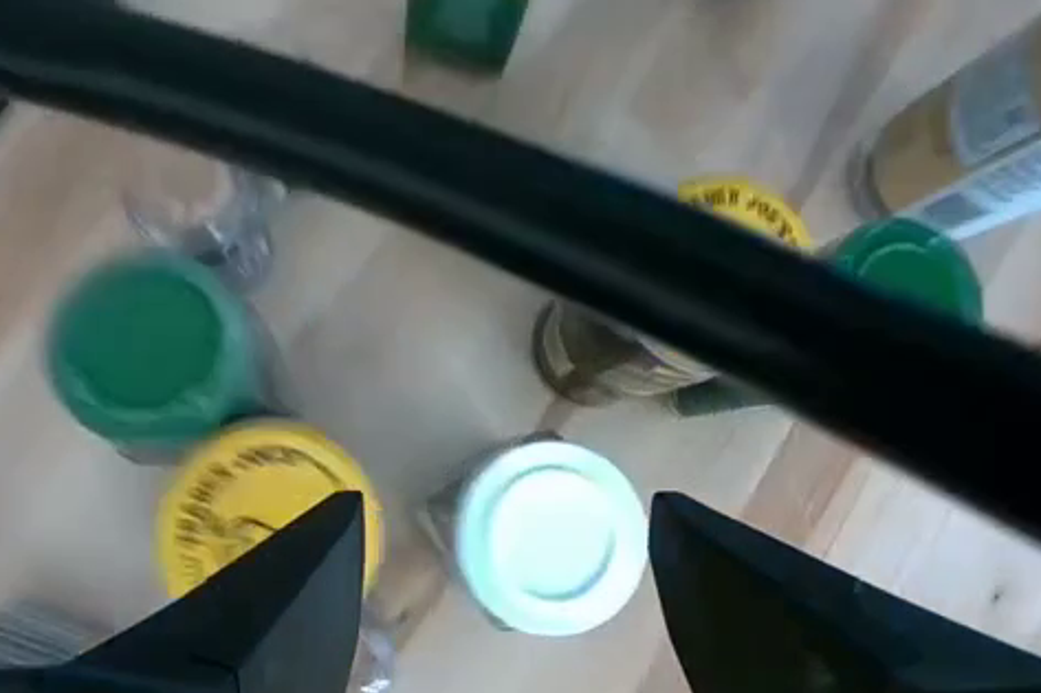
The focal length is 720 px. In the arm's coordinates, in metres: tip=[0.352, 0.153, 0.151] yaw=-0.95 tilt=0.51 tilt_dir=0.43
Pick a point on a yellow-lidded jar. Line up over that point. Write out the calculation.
Yellow-lidded jar: pixel (267, 469)
Where the gripper would land: (464, 515)
Gap right in the image ≈ -0.044 m
Gap up in the image ≈ 0.011 m
Image right, in the arm's axes = (cos(yaw), sin(yaw)) = (cos(-0.95), sin(-0.95)) = (0.582, -0.813)
Image up, in the arm's axes = (-sin(yaw), cos(yaw)) = (0.813, 0.582)
Move = gap right · image right + gap up · image up = -0.044 · (0.582, -0.813) + 0.011 · (0.813, 0.582) = (-0.017, 0.042) m
New position = tip + move = (0.352, 0.153) + (-0.017, 0.042) = (0.335, 0.195) m
Length of the move = √((-0.017)² + 0.042²) = 0.045 m
Lined up before moving (within 0.02 m)? 0.045 ≥ 0.02, so no
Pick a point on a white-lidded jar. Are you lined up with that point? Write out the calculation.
White-lidded jar: pixel (535, 520)
Where the gripper would land: (464, 515)
Gap right in the image ≈ 0.017 m
Gap up in the image ≈ -0.001 m
Image right, in the arm's axes = (cos(yaw), sin(yaw)) = (cos(-0.95), sin(-0.95)) = (0.582, -0.813)
Image up, in the arm's axes = (-sin(yaw), cos(yaw)) = (0.813, 0.582)
Move = gap right · image right + gap up · image up = 0.017 · (0.582, -0.813) + (-0.001) · (0.813, 0.582) = (0.009, -0.014) m
New position = tip + move = (0.352, 0.153) + (0.009, -0.014) = (0.361, 0.139) m
Length of the move = √(0.009² + (-0.014)²) = 0.017 m
Lined up (within 0.02 m)? 0.017 < 0.02, so yes
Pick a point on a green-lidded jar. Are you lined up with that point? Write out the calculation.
Green-lidded jar: pixel (155, 355)
Where the gripper would land: (464, 515)
Gap right in the image ≈ -0.070 m
Gap up in the image ≈ 0.036 m
Image right, in the arm's axes = (cos(yaw), sin(yaw)) = (cos(-0.95), sin(-0.95)) = (0.582, -0.813)
Image up, in the arm's axes = (-sin(yaw), cos(yaw)) = (0.813, 0.582)
Move = gap right · image right + gap up · image up = -0.070 · (0.582, -0.813) + 0.036 · (0.813, 0.582) = (-0.011, 0.078) m
New position = tip + move = (0.352, 0.153) + (-0.011, 0.078) = (0.341, 0.231) m
Length of the move = √((-0.011)² + 0.078²) = 0.079 m
Lined up (within 0.02 m)? 0.079 ≥ 0.02, so no
